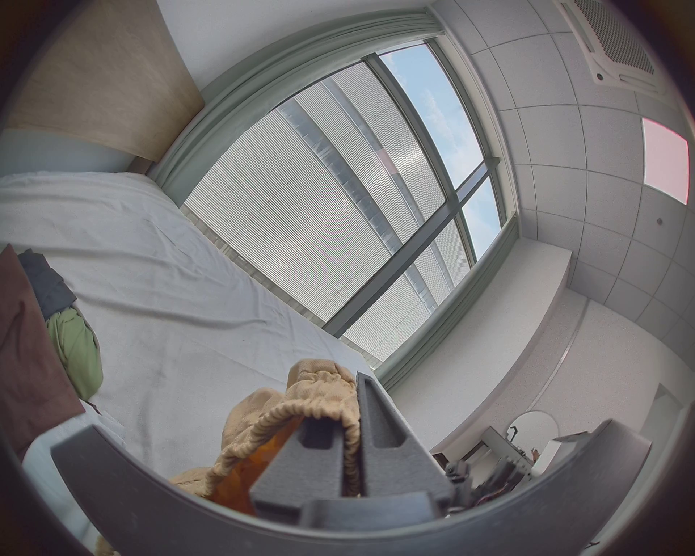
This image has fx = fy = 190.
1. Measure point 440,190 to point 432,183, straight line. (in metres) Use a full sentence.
From point 440,190 to point 432,183 it is 0.129 metres.
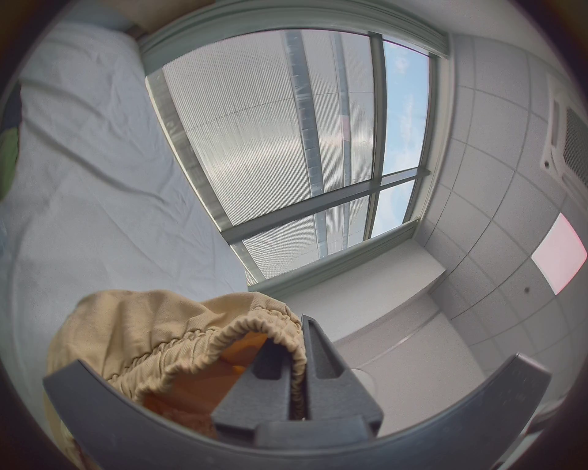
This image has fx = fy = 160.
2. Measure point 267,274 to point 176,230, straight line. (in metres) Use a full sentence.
From point 267,274 to point 176,230 it is 1.357 metres.
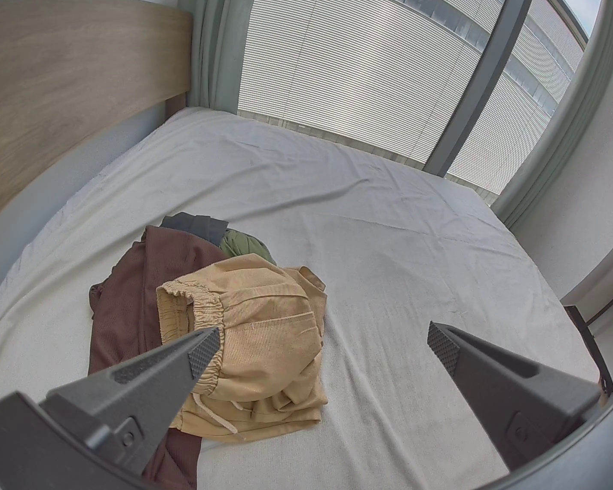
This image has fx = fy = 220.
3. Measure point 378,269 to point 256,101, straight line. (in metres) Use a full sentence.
From point 378,269 to point 256,101 it is 1.113 metres.
